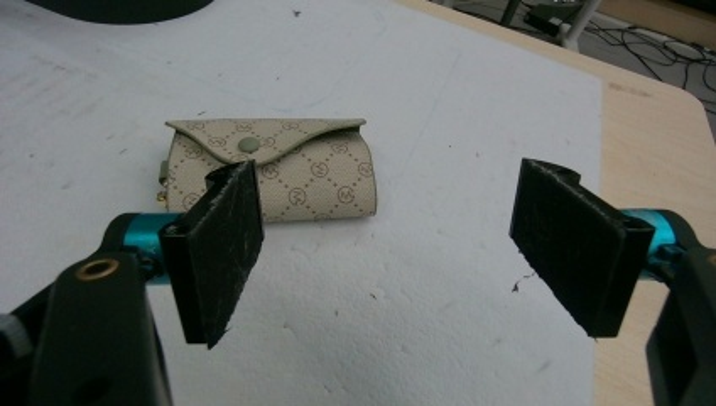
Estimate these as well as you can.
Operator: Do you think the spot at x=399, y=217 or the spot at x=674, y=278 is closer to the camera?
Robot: That's the spot at x=674, y=278.
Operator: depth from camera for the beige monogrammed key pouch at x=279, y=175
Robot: 18.0 centimeters.
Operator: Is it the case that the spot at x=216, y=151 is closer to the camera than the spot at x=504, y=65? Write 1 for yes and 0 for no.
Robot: 1
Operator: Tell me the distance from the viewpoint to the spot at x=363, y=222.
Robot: That's 19.9 centimeters.
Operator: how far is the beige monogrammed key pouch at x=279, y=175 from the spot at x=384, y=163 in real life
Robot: 7.3 centimeters
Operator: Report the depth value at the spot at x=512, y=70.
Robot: Approximately 31.2 centimeters.
